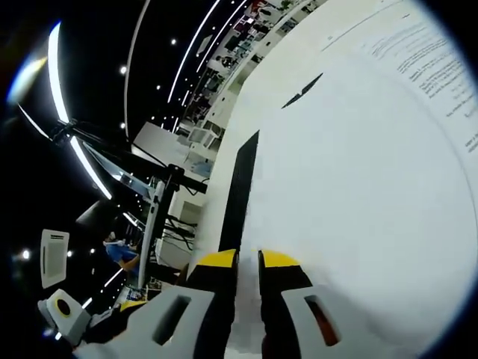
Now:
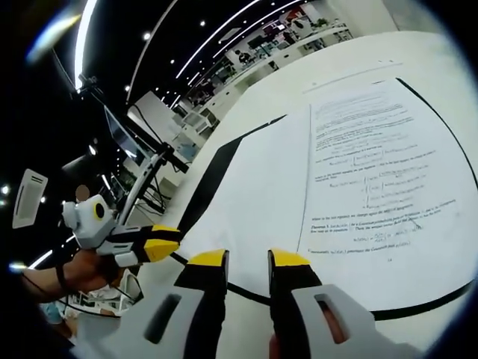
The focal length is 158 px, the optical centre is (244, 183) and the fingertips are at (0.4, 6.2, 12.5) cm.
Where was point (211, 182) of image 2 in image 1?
[242, 189]
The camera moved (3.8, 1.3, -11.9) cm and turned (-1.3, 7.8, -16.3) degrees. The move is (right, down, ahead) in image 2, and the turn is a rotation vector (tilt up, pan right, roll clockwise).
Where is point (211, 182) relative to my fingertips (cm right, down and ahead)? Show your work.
In image 1: (242, 189)
Lens distortion: small
Corrected for the turn = (242, 189) rotated by (1.3, -7.8, 16.3) degrees = (219, 182)
Shift in x = 219 - 211 = 8 px, too small to triangulate
Depth ≈ 34.0 cm
Right of the camera ≈ -7.2 cm
Down from the camera ≈ 0.0 cm
Offset = (right, down, depth) - fingertips = (-7.2, 0.0, 34.0) - (0.4, 6.2, 12.5) = (-7.6, -6.2, 21.5) cm
Between the fingers? no
